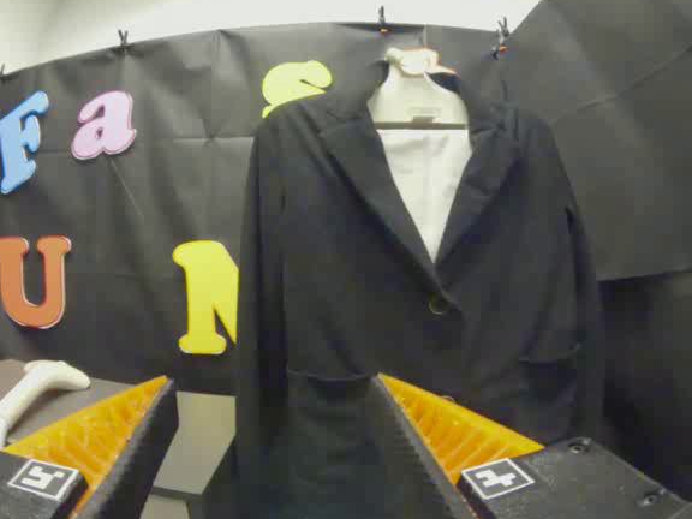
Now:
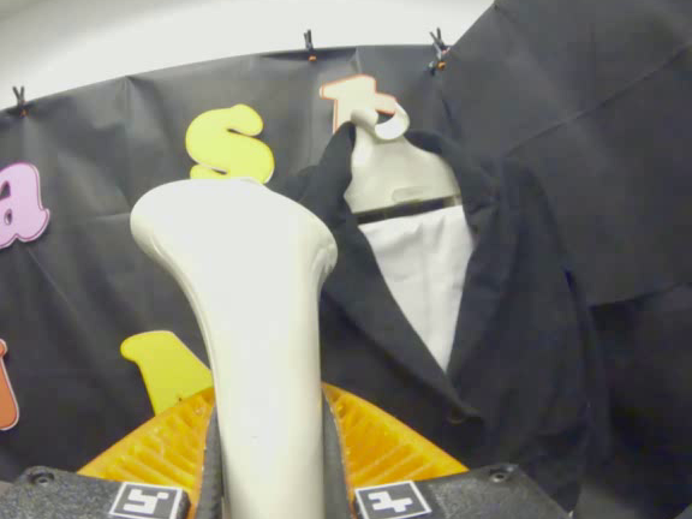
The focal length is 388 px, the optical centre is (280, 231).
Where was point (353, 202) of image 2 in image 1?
[374, 111]
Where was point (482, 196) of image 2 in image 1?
[485, 122]
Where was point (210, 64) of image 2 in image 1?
[295, 25]
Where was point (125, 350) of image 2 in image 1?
[176, 255]
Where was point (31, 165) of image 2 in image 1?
[127, 93]
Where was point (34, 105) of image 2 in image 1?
[135, 46]
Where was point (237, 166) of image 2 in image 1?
hidden
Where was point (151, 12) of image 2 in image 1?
out of view
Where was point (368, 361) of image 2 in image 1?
[364, 232]
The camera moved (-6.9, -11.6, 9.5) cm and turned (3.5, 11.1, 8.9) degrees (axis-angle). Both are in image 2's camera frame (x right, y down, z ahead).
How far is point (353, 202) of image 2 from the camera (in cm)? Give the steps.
In image 1: (374, 111)
Lens distortion: too large to triangulate
Estimated depth ~ 38.3 cm
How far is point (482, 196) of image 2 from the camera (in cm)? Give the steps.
In image 1: (485, 122)
Lens distortion: too large to triangulate
Estimated depth ~ 37.0 cm
